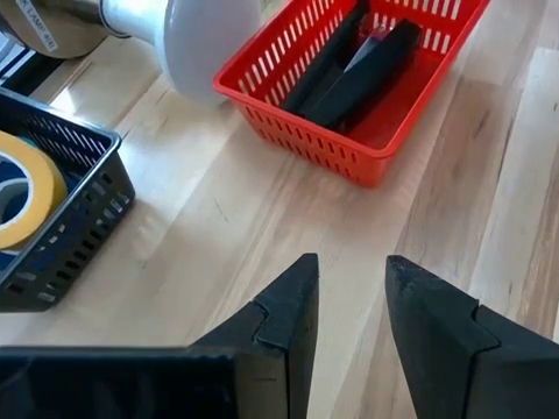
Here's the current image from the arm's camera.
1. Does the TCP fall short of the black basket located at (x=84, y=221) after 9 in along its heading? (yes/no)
No.
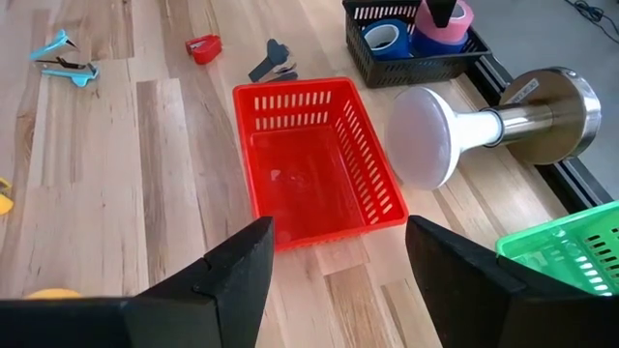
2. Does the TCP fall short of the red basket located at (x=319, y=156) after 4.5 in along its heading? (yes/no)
Yes.
